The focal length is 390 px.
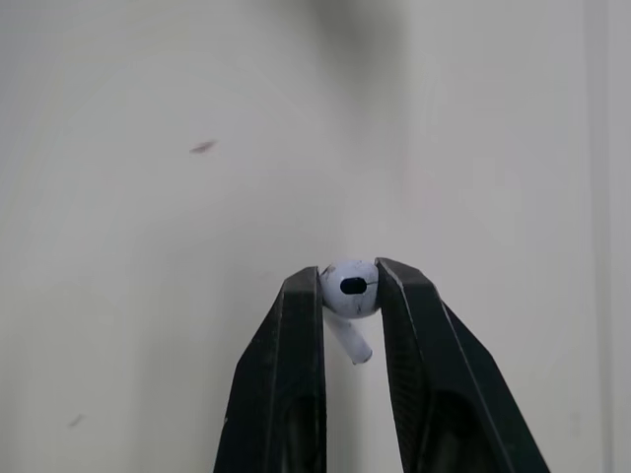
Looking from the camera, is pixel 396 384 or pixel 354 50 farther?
pixel 354 50

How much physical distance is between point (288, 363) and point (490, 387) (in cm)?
3.3

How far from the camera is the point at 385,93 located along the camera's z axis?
0.19 m

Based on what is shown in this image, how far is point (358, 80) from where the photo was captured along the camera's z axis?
0.18m

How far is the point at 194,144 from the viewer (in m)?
0.15

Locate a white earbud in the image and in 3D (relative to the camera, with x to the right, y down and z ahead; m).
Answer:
(350,288), at (0.008, 0.012, 0.092)

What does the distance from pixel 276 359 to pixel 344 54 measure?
163mm

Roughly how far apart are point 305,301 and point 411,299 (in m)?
0.02

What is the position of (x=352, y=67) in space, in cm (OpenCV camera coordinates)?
(1.6, -8.3, 18.5)

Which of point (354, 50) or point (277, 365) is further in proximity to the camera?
point (354, 50)

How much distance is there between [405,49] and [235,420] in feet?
0.65

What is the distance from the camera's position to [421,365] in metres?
0.06

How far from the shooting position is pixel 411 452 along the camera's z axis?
67 mm

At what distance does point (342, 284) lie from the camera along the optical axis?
92mm

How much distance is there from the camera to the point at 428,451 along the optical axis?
0.212ft

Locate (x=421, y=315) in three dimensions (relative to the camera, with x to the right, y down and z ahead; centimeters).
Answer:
(1.9, 1.4, 7.1)

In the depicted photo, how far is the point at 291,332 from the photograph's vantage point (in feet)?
0.23
